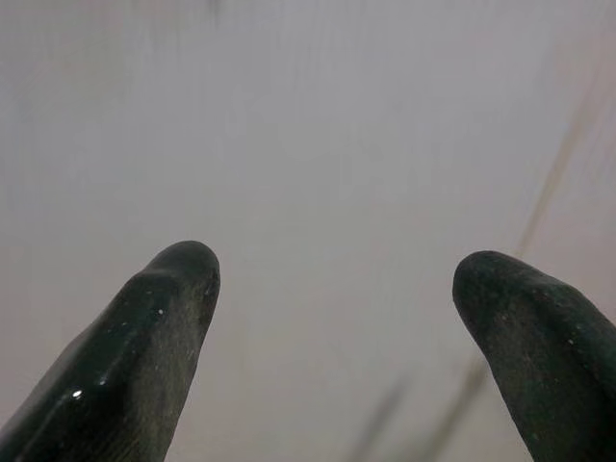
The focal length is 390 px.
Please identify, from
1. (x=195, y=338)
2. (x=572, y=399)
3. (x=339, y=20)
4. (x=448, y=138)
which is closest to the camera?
(x=572, y=399)

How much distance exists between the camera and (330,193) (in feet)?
0.597

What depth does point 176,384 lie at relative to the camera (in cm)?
7.6

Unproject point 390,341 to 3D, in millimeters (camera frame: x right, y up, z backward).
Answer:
(52, -70, -258)

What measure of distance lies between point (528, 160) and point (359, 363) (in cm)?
15.9

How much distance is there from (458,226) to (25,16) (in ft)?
0.660

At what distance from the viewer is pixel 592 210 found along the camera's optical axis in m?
0.235

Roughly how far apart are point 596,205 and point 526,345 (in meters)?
0.209

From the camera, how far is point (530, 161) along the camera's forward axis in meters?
0.201

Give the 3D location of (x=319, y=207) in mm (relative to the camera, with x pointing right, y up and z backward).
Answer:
(4, 12, -184)

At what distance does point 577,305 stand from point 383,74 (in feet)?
0.382

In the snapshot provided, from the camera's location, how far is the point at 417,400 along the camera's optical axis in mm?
312

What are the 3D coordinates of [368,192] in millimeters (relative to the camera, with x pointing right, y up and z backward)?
(27, 20, -187)

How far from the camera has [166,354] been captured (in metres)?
0.069

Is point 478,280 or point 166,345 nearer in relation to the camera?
point 166,345

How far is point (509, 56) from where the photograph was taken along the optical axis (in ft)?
0.537

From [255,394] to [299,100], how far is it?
0.599 ft

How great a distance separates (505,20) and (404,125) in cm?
5.5

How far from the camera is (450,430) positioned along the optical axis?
35.8 centimetres

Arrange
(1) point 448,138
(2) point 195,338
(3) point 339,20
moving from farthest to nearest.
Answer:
(1) point 448,138 → (3) point 339,20 → (2) point 195,338

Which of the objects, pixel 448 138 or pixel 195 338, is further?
pixel 448 138

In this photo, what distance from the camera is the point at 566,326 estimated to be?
0.066 metres
